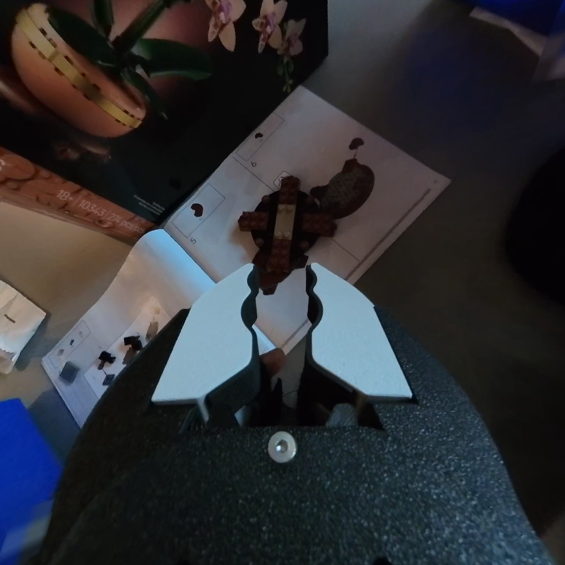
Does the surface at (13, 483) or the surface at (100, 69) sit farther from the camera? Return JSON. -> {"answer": "surface at (13, 483)"}
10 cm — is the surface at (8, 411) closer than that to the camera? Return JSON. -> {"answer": false}
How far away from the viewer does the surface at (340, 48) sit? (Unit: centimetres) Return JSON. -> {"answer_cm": 23.0}
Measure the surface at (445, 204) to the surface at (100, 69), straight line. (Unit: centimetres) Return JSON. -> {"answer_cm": 24.6}
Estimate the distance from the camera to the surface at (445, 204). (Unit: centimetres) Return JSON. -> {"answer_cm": 19.1}
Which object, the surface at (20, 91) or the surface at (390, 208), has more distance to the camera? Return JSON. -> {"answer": "surface at (390, 208)"}
